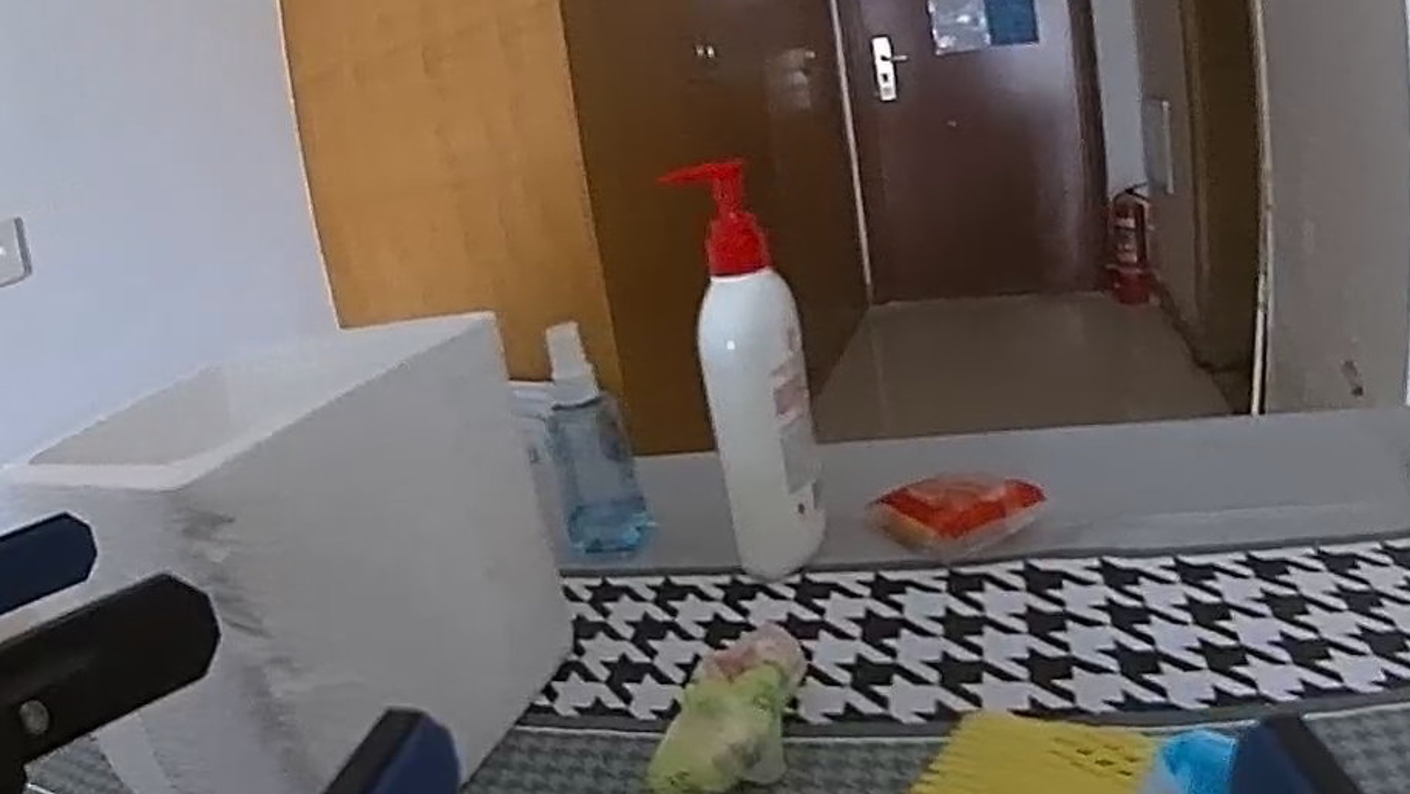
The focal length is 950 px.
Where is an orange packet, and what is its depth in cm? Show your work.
Location: (961, 512)
Edge pixels: (870, 515), (1037, 515)
Span in pixels = 1037 - 870 = 167 px
True span ≈ 8.8 cm
Depth = focal length × true span / span in pixels = 950 × 8.8 / 167 = 50.1 cm
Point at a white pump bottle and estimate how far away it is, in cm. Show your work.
Location: (760, 419)
Edge pixels: (715, 162), (792, 572)
Span in pixels = √((792 - 715)² + (572 - 162)²) = 417 px
True span ≈ 20.0 cm
Depth = focal length × true span / span in pixels = 950 × 20.0 / 417 = 45.6 cm
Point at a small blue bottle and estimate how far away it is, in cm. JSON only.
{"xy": [595, 465], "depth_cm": 49.7}
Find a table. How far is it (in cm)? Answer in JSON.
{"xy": [1382, 759], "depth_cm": 28.1}
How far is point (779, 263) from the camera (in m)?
2.637
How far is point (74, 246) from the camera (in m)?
1.009
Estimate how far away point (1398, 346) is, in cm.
127.0
